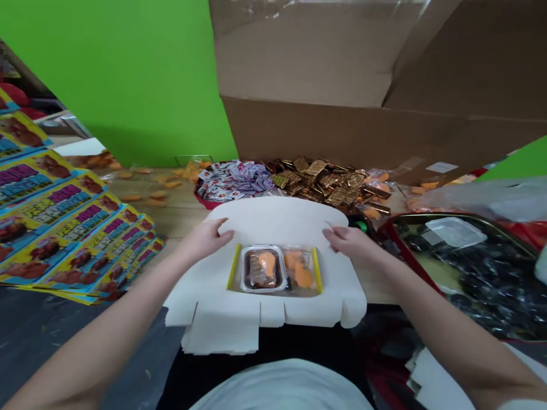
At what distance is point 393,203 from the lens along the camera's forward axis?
2.217 ft

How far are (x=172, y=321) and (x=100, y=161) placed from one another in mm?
864

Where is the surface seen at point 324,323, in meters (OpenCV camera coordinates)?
(0.104, 0.321, 0.365)

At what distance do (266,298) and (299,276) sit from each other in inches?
3.73

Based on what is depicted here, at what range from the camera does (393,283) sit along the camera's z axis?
0.272 metres

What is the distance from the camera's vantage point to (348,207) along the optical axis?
63.1 cm

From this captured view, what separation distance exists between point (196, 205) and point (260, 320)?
1.755ft

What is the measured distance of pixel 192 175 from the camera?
70.3 centimetres

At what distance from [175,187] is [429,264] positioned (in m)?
0.887

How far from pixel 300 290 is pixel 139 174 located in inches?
32.37

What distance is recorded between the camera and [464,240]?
0.505m

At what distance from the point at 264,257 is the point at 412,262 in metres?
0.344

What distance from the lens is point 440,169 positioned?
63.8cm

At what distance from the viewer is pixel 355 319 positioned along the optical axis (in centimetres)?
37.1

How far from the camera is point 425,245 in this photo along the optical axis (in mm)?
515

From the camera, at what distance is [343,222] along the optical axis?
321 millimetres

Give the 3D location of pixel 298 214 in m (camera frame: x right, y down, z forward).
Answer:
(0.060, 0.030, 0.429)

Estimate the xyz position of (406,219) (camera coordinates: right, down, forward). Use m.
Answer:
(0.834, 0.125, 1.136)
